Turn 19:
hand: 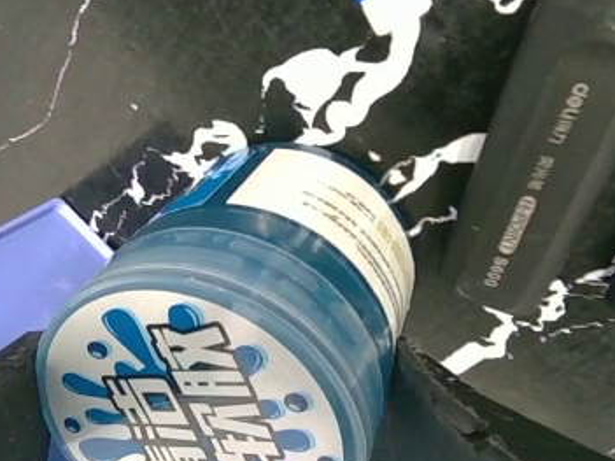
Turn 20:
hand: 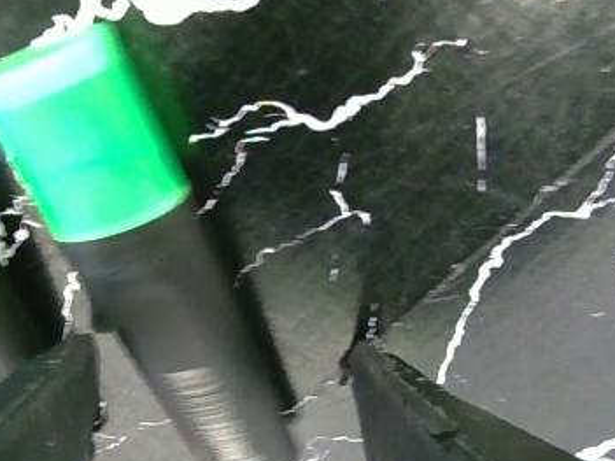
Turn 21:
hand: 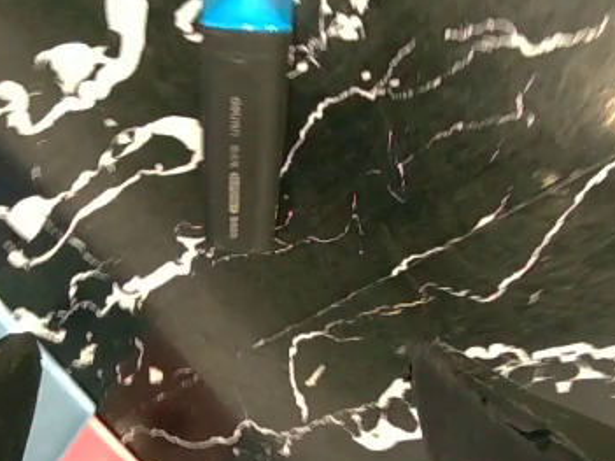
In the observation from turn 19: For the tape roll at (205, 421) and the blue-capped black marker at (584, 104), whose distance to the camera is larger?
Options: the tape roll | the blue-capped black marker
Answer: the blue-capped black marker
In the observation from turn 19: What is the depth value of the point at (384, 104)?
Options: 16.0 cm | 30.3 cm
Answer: 16.0 cm
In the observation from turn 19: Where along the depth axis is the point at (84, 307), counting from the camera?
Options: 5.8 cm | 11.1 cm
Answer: 11.1 cm
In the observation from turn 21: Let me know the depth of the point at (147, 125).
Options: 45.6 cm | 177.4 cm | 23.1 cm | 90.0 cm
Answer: 23.1 cm
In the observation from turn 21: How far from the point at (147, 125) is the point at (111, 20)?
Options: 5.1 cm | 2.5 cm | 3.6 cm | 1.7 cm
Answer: 3.6 cm
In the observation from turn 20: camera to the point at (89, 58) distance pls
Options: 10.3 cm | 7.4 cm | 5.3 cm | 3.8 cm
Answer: 10.3 cm
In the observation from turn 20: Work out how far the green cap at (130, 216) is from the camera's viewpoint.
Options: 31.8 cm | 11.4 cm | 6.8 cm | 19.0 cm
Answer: 11.4 cm
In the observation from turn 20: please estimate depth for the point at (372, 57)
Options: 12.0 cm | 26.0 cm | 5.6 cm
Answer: 12.0 cm
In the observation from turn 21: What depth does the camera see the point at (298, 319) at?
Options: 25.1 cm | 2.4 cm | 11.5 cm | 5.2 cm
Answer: 25.1 cm
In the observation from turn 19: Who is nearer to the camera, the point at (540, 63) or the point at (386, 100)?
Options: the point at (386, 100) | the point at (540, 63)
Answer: the point at (540, 63)
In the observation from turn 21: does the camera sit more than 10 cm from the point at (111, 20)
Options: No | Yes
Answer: Yes
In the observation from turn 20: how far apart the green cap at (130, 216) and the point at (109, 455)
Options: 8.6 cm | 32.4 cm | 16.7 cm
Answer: 8.6 cm
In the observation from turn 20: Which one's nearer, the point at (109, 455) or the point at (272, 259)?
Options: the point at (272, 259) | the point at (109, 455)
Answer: the point at (272, 259)
